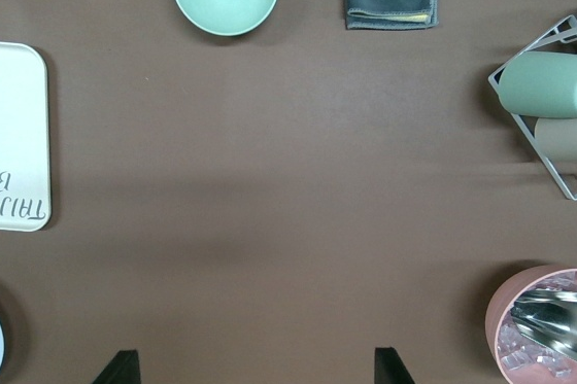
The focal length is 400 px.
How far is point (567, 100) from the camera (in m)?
0.425
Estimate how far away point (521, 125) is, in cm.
55.8
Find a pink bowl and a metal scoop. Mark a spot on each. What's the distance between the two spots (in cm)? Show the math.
Pink bowl: at (535, 382), depth ≈ 57.6 cm
Metal scoop: at (567, 321), depth ≈ 55.8 cm
Offset in the image plane ≈ 10.0 cm
Depth offset = 57.6 - 55.8 = 1.8 cm
Total distance = √(offset in the image plane² + depth offset²) = √(10.0² + 1.8²) = 10.2 cm
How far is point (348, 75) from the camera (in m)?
0.556
